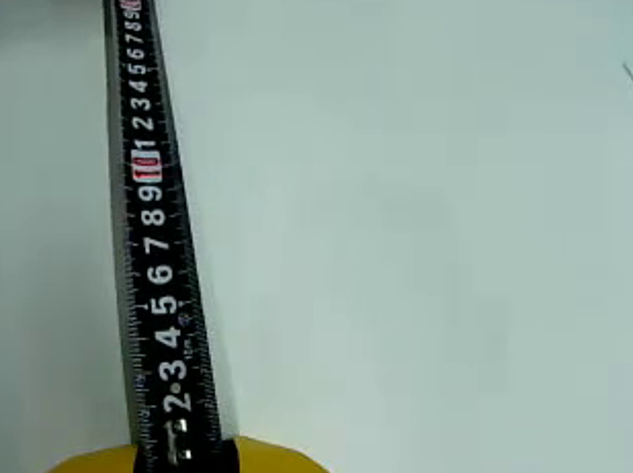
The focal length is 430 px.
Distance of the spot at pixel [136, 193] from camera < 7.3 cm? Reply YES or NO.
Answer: NO
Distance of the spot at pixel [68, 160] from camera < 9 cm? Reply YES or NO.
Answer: NO
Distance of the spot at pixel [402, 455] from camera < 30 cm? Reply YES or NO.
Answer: YES
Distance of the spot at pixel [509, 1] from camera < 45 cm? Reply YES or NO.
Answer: YES
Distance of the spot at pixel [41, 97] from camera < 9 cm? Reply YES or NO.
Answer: NO
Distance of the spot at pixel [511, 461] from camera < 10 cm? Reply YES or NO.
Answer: NO
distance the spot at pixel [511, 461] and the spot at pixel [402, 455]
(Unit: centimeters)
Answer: approximately 5 cm
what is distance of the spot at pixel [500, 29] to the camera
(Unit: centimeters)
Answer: approximately 24 cm
